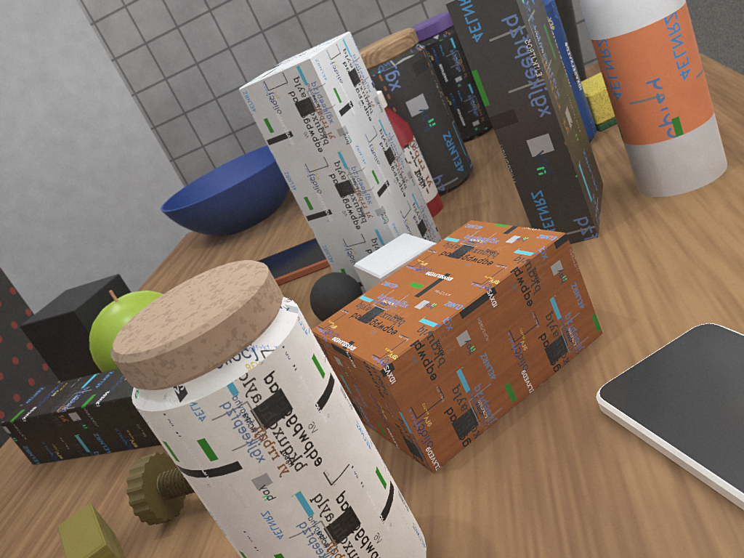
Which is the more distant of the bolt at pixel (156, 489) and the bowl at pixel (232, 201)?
the bowl
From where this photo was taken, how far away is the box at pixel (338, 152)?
about 0.496 meters
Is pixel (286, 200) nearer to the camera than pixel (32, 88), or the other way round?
pixel (286, 200)
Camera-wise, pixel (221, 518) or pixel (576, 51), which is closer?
pixel (221, 518)
